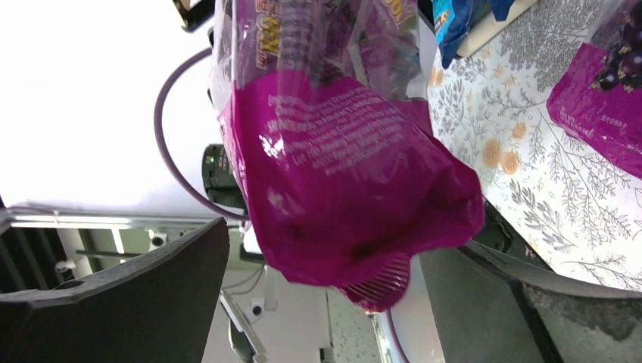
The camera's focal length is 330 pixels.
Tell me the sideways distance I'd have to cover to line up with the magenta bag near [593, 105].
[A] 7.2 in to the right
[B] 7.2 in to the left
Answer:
A
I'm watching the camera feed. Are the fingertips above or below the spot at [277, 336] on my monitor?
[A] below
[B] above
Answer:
B
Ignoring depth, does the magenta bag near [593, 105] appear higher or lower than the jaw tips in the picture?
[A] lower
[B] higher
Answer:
B
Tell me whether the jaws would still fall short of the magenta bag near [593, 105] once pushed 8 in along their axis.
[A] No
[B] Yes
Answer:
A
